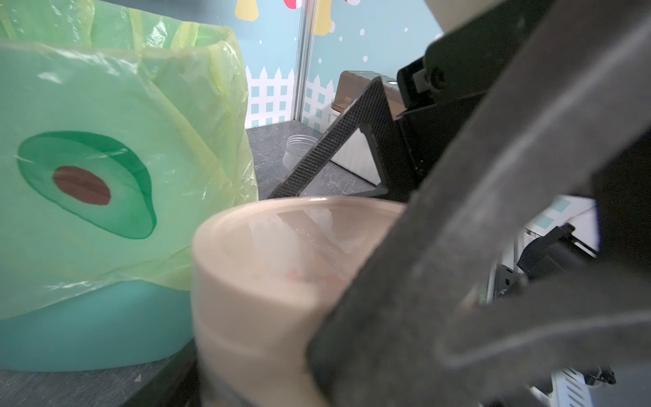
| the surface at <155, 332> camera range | 7.5 inches |
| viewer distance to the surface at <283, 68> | 29.8 inches |
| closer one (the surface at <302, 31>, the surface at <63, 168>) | the surface at <63, 168> |
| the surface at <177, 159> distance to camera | 4.7 inches |
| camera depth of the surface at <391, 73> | 25.6 inches |
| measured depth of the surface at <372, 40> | 25.7 inches |
